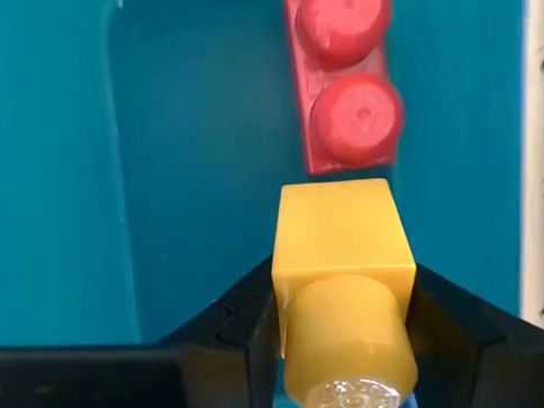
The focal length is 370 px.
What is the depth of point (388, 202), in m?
0.097
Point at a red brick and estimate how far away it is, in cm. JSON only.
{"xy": [345, 78], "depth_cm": 10.9}
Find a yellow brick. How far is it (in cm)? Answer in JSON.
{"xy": [339, 282], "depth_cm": 7.6}
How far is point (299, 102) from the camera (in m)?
0.124
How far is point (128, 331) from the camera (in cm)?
14.6
